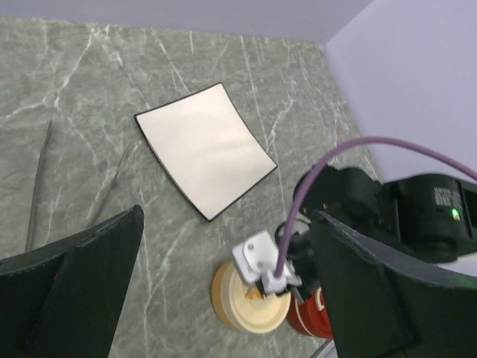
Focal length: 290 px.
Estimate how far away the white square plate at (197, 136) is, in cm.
53.5
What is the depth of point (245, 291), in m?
0.432
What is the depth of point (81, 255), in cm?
9.2
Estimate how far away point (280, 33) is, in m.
0.807
